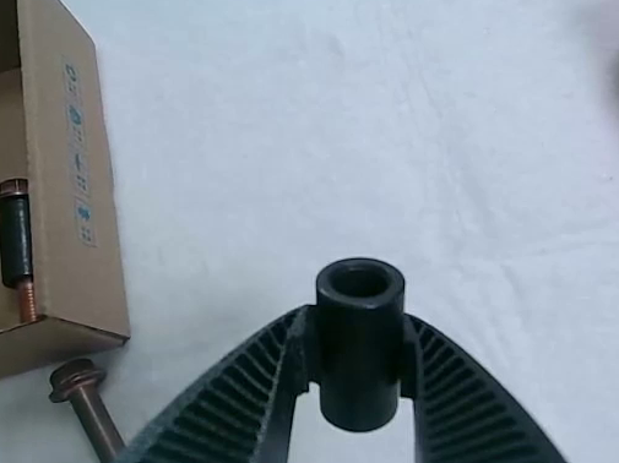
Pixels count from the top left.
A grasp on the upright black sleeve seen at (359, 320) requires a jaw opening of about 2.0 cm.
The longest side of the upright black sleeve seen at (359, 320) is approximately 4.3 cm.
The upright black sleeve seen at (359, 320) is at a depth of 12.2 cm.
